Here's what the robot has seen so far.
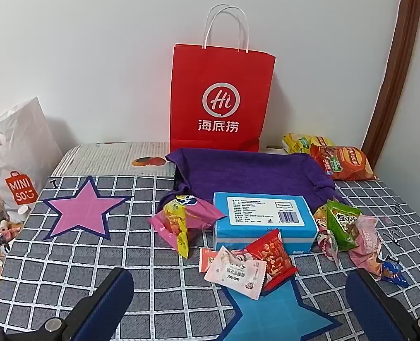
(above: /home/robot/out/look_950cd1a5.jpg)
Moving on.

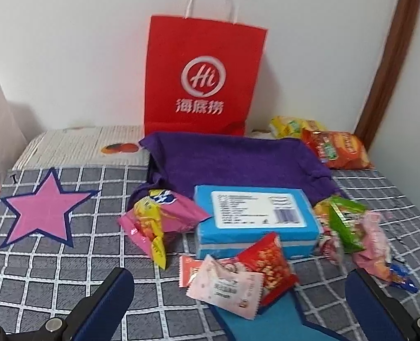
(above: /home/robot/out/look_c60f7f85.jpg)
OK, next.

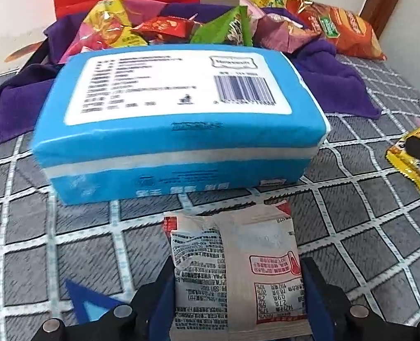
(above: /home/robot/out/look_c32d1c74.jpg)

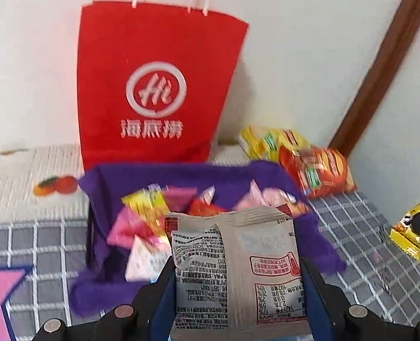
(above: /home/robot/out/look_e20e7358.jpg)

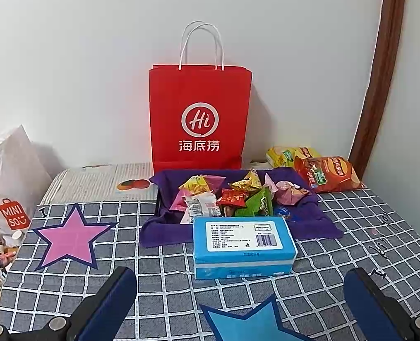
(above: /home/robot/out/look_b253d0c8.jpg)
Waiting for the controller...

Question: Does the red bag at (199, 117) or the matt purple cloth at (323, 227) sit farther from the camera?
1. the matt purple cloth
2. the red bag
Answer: 2

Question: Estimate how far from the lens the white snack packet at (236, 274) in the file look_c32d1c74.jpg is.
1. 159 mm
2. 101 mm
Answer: 2

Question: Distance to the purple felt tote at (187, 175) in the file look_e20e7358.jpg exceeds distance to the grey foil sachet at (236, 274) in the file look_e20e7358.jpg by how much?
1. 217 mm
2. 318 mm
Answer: 2

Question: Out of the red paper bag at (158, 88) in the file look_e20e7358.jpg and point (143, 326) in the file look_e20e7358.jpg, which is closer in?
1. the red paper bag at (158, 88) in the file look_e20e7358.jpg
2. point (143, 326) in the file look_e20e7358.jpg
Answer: 2

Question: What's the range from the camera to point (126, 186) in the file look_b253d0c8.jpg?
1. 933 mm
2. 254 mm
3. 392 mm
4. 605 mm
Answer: 4

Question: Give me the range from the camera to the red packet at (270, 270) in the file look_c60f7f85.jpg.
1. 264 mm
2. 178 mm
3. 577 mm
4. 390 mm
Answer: 1

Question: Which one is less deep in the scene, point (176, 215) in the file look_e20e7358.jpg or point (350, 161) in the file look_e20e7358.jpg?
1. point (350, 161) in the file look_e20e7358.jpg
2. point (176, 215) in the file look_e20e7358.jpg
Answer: 2

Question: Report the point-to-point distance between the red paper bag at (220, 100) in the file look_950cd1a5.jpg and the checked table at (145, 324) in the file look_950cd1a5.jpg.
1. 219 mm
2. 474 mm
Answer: 2

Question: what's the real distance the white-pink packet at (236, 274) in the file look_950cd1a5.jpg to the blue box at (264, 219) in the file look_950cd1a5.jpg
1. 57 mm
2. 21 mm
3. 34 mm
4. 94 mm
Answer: 4

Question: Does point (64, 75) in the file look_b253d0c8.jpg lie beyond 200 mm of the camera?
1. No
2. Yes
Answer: 2

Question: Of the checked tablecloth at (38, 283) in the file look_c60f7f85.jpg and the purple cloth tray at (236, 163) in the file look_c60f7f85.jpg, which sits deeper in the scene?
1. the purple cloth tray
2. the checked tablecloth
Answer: 1

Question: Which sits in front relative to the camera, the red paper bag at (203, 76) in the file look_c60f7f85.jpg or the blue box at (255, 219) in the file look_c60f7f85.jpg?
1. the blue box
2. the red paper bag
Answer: 1

